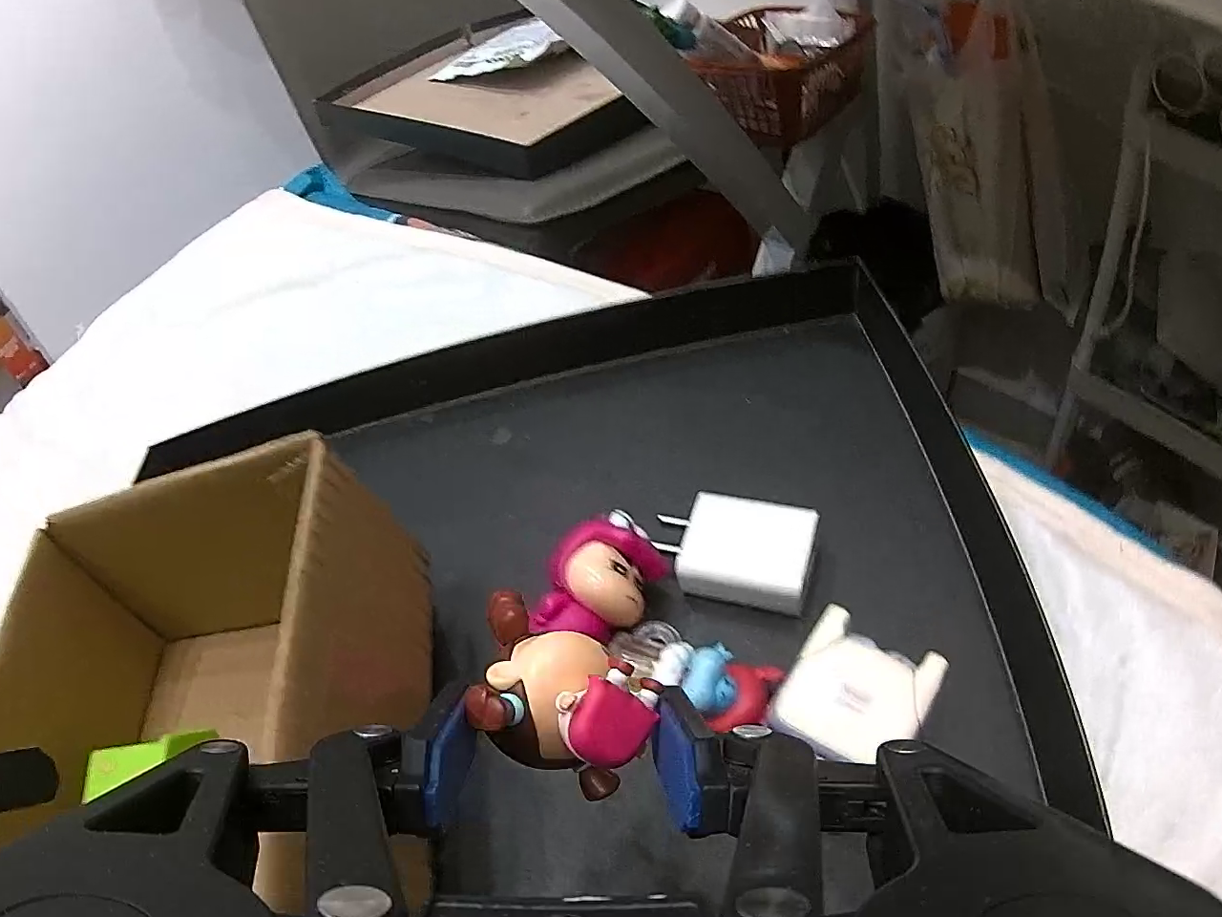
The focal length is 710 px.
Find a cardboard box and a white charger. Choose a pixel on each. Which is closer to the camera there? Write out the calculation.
Cardboard box: at (250, 598), depth ~ 26.6 cm
White charger: at (744, 550), depth ~ 23.8 cm
Compare the depths: 23.8 < 26.6
Closer to the camera: white charger
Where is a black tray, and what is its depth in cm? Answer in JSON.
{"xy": [791, 387], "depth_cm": 29.7}
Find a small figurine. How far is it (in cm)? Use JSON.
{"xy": [850, 697], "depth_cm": 17.8}
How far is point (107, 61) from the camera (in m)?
1.018
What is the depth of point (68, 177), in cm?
109.6
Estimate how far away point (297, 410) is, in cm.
34.5
